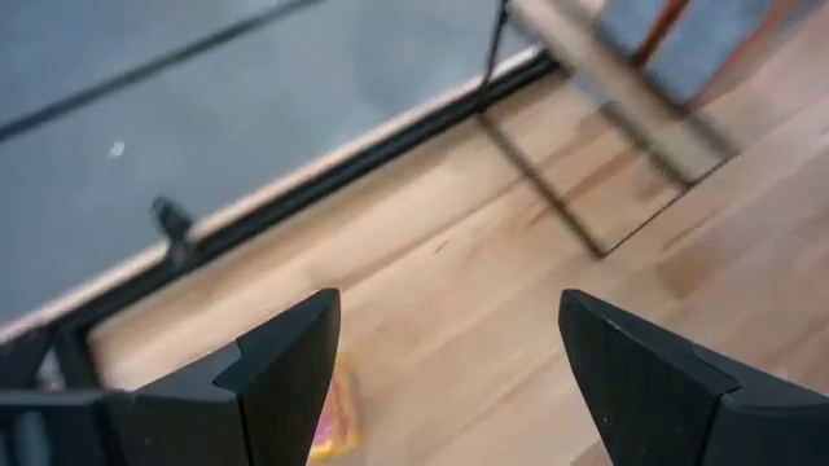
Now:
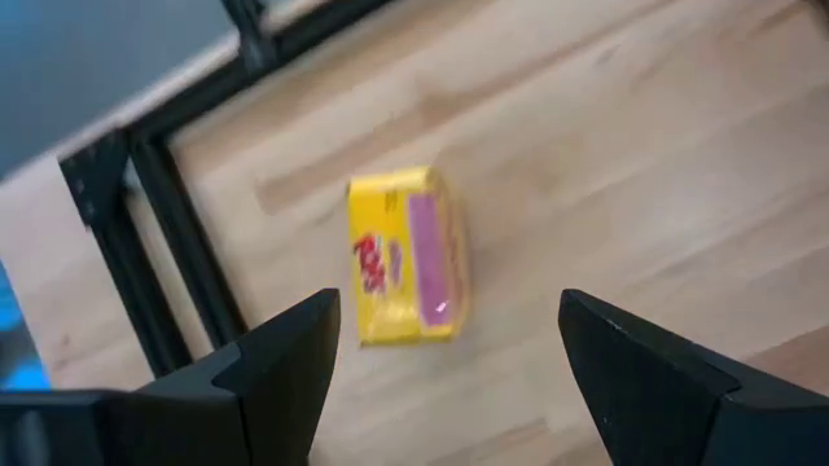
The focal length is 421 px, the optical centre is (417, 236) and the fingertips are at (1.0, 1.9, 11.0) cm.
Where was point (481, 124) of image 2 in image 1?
[359, 298]
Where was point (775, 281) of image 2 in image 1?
[568, 401]
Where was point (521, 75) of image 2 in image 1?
[384, 262]
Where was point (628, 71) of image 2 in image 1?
[456, 256]
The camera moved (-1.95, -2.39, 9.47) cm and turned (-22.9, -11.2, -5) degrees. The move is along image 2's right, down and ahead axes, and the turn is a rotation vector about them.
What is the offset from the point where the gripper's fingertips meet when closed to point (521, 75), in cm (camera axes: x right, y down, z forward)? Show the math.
Same point in image 1: (384, 262)
Lens distortion: small
Without the rotation = (384, 262) rotated by (22.9, 11.2, 5) degrees = (474, 88)
Disparity in x = 474 - 521 = -47 px
Pixels from centre = 474 - 417 = 57 px
Depth = (focal length * move right - pixels from centre * move ahead) / disparity = (421 * (-1.95) - 57 * 9.47) / (-47) = (-820.95 - 539.79) / (-47) = -1360.74 / (-47) = 29.0 cm
Right of the camera = (x - centre x) * depth / focal length = (521 - 417) * 29.0 / 421 = 7.2 cm
Down from the camera = (y - centre y) * depth / focal length = (75 - 236) * 29.0 / 421 = -11.1 cm
Offset = (right, down, depth) - fingertips = (7.2, -11.1, 29.0) - (1.0, 1.9, 11.0) = (6.2, -13.0, 18.0) cm
Is that point where the fingertips would close? no
